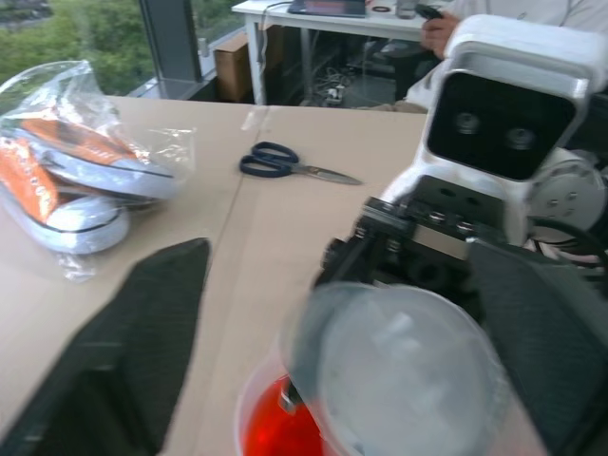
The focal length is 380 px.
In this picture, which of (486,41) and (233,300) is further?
(233,300)

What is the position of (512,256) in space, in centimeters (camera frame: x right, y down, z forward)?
(4.6, 0.6, 8.1)

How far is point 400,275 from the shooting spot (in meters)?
0.153

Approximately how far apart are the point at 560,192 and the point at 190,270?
0.730 ft

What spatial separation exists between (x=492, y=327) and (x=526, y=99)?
72mm

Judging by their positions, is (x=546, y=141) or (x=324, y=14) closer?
(x=546, y=141)

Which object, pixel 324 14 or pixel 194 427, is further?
pixel 324 14

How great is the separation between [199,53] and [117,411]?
4.770 ft

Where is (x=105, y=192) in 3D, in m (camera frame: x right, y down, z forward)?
(-0.202, -0.038, 0.382)

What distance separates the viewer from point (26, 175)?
1.285ft

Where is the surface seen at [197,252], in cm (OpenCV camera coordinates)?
(-2.5, 0.6, 9.0)

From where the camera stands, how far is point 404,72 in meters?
1.020

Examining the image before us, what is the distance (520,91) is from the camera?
111 millimetres

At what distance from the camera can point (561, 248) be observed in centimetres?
24.0

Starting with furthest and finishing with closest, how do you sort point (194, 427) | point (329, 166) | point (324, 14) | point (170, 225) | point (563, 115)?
point (324, 14)
point (329, 166)
point (170, 225)
point (194, 427)
point (563, 115)

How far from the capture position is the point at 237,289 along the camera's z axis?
1.179 ft

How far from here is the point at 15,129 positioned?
41.6 cm

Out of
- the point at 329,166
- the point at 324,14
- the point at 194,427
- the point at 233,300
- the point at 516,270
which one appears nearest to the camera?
the point at 516,270

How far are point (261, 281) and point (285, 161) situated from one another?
0.204 metres

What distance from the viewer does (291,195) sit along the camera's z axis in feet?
1.535

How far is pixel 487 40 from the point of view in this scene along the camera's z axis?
119 millimetres

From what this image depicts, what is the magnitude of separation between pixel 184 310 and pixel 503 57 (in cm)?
11.8

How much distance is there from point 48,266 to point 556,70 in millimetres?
432
